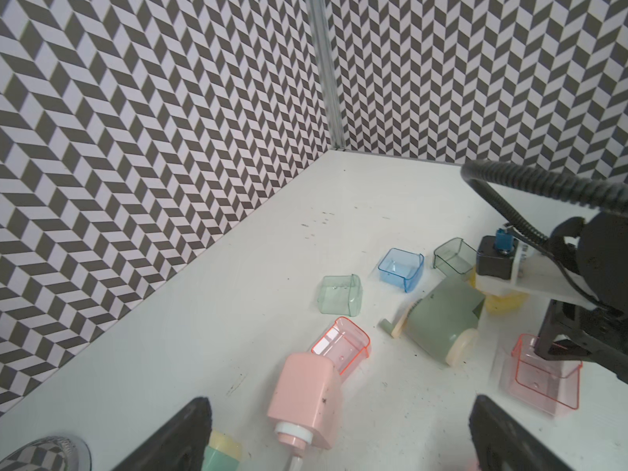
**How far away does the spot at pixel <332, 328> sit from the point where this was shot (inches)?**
Around 14.2 inches.

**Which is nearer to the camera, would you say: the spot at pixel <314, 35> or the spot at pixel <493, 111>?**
The spot at pixel <493, 111>.

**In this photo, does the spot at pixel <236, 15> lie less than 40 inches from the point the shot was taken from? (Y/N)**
Y.

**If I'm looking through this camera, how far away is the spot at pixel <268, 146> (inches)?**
Around 26.2 inches.

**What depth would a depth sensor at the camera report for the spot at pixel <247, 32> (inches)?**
Around 22.0 inches.

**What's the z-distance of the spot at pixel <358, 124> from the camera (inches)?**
Around 30.9 inches.

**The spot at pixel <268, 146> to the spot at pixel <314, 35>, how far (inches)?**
Around 11.1 inches.

